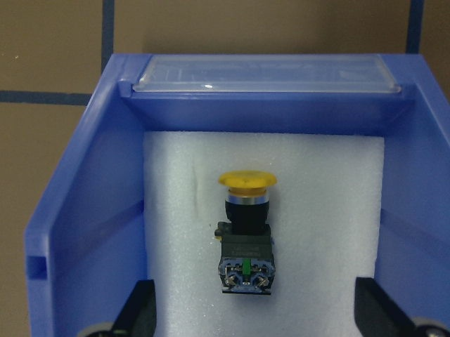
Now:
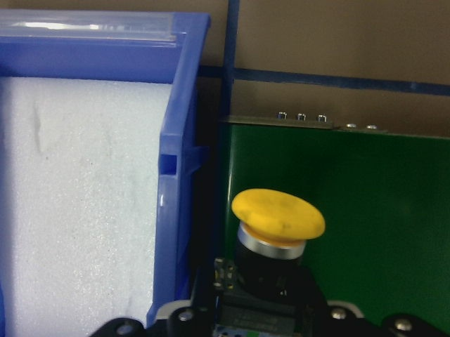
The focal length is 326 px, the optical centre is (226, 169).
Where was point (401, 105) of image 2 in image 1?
out of view
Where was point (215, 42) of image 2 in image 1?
hidden
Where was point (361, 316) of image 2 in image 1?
on the gripper
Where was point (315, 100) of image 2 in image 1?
out of view
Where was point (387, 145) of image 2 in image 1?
out of view
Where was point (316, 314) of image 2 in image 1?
on the gripper
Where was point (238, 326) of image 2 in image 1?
moved
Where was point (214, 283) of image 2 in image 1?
on the gripper
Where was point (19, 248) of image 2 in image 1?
[174, 326]
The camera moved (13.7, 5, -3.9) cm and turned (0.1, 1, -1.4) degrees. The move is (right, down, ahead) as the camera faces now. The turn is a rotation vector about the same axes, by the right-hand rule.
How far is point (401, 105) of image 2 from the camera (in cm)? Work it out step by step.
In image 1: out of view, so can't triangulate
Estimated depth ~ 29.2 cm
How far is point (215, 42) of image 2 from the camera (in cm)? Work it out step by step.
In image 1: hidden, so can't triangulate
Estimated depth ~ 29.5 cm
